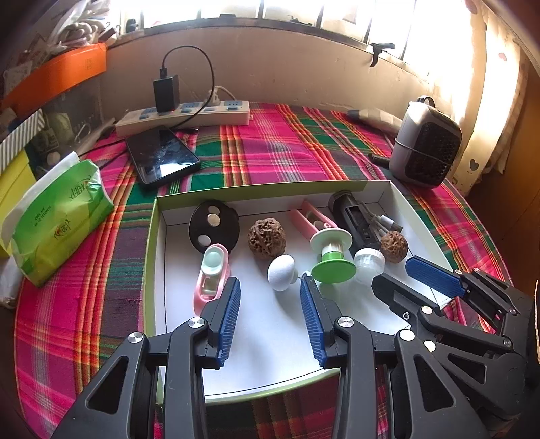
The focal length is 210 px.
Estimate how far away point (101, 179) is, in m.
0.153
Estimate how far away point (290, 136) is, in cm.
31.5
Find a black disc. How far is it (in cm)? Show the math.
Position in the image: (214, 212)
Opposite edges: (188, 226), (239, 226)
Span in pixels = 239 - 188 = 51 px
Physical span ≈ 4.0 cm
Distance = focal length * physical span / span in pixels = 210 * 4.0 / 51 = 16.5 cm
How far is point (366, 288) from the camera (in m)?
0.156
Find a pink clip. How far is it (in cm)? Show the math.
Position in the image: (308, 220)
Opposite edges: (299, 231), (320, 213)
Span in pixels = sqrt((320 - 299)^2 + (231 - 213)^2) = 28 px
Physical span ≈ 2.5 cm
Distance = focal length * physical span / span in pixels = 210 * 2.5 / 28 = 18.8 cm
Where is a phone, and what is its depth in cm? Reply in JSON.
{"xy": [162, 159], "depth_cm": 22.5}
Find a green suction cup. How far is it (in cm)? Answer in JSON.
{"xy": [330, 242], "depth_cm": 15.3}
